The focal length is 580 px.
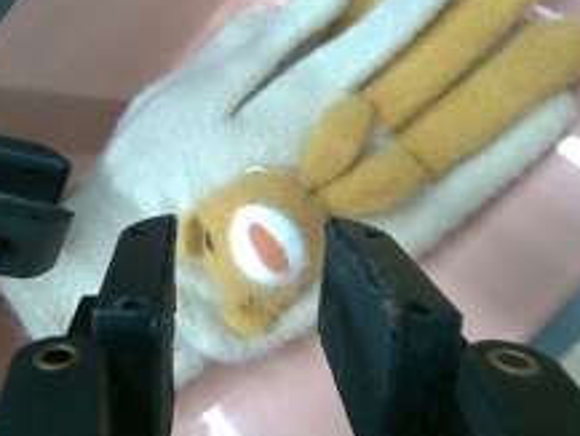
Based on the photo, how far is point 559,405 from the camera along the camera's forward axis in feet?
0.216

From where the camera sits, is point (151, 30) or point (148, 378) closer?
point (148, 378)

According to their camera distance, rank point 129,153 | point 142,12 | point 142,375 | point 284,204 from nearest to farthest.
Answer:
point 142,375, point 284,204, point 129,153, point 142,12

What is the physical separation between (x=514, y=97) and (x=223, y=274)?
0.099 meters

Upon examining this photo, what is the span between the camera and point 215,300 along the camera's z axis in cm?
18.0

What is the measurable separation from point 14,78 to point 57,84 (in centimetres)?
1.9

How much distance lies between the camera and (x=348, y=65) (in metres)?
0.188

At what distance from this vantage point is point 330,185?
0.179m

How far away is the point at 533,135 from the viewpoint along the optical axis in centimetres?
18.2

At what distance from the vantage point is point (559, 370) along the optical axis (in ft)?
0.238

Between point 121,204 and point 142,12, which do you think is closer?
point 121,204

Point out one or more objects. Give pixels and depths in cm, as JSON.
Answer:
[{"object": "orange glove", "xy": [455, 46], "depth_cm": 18.6}]

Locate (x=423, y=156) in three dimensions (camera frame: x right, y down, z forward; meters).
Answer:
(0.039, -0.018, 0.183)

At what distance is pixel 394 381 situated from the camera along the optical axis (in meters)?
0.077

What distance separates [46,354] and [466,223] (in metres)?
0.156

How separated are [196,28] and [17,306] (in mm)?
141

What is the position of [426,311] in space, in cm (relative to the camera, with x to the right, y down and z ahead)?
(1.7, 1.2, 7.8)

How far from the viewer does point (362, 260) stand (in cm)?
9.1
